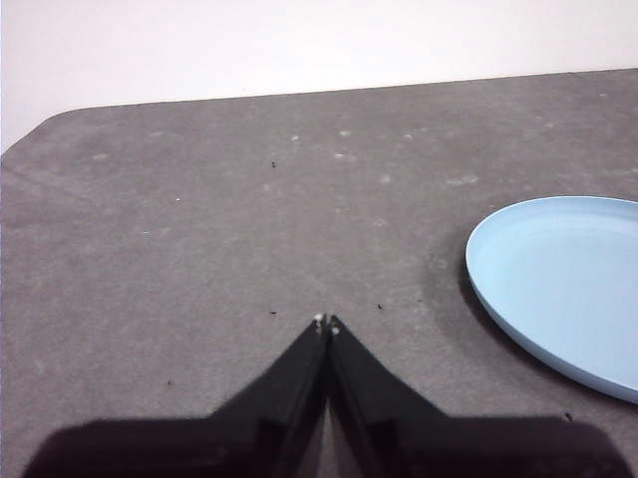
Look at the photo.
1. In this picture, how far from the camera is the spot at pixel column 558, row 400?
24.6 centimetres
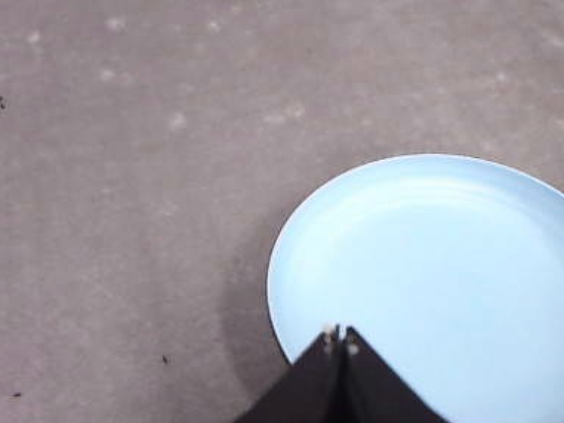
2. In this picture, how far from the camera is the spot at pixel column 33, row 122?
50.6 centimetres
